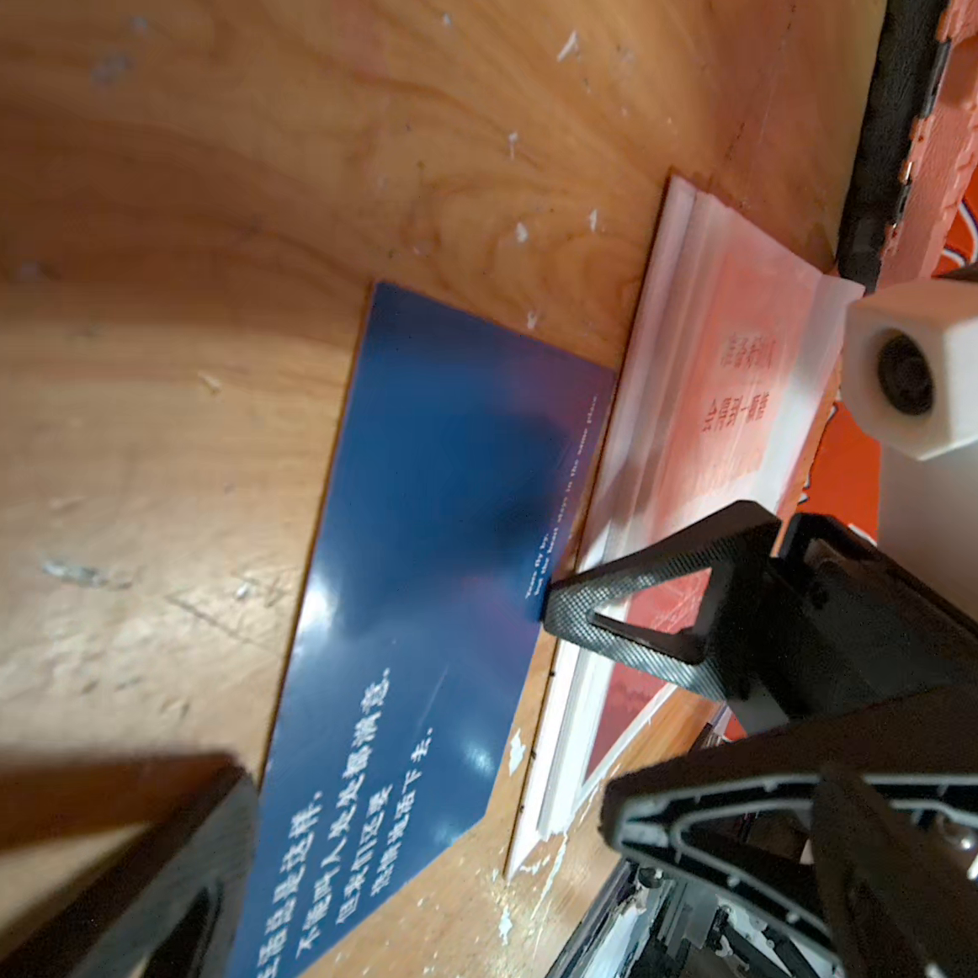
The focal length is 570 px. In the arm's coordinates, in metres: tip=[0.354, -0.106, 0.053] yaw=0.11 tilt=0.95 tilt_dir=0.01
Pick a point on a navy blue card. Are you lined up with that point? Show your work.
Navy blue card: at (478, 411)
Going straight down, the gripper lands at: (374, 677)
Gap right in the image ≈ 0.034 m
Gap up in the image ≈ 0.043 m
Image right, in the arm's axes = (cos(yaw), sin(yaw)) = (cos(0.11), sin(0.11)) = (0.994, 0.110)
Image up, in the arm's axes = (-sin(yaw), cos(yaw)) = (-0.110, 0.994)
Move = gap right · image right + gap up · image up = 0.034 · (0.994, 0.110) + 0.043 · (-0.110, 0.994) = (0.029, 0.046) m
New position = tip + move = (0.354, -0.106) + (0.029, 0.046) = (0.383, -0.060) m
Length of the move = √(0.029² + 0.046²) = 0.054 m
Lined up (within 0.02 m)? 0.054 ≥ 0.02, so no
